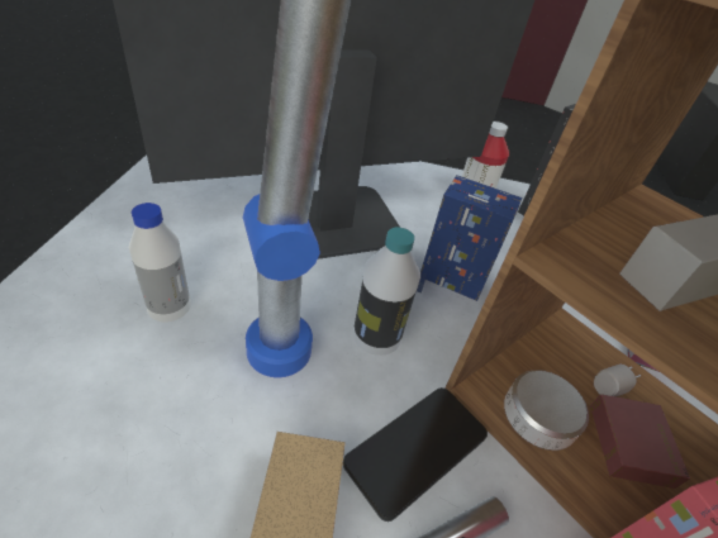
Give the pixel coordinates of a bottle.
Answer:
(158, 265)

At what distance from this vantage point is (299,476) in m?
0.400

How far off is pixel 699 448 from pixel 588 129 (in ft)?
1.419

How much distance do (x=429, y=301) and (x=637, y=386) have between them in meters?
0.283

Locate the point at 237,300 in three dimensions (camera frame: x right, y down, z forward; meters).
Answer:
(-0.165, 0.043, 0.613)

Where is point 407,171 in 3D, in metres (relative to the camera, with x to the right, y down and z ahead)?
(0.097, -0.198, 0.915)

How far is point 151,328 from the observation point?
1.848ft

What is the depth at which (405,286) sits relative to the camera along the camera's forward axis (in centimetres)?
49.8

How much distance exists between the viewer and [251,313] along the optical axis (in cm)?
60.1

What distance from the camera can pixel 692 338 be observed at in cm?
35.1

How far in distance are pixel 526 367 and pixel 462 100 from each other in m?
0.397

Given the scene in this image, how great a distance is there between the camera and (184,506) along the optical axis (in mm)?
424

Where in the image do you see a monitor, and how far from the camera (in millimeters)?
(395,18), 562 millimeters

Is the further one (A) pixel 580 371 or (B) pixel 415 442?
(A) pixel 580 371

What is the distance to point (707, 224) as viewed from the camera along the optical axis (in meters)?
0.370

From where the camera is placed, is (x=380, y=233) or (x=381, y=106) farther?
(x=380, y=233)

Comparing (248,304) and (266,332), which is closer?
(266,332)

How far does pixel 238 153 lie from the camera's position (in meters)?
0.614

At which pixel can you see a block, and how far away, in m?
(689, 261), 0.339 m

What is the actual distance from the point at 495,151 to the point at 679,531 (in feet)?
2.024
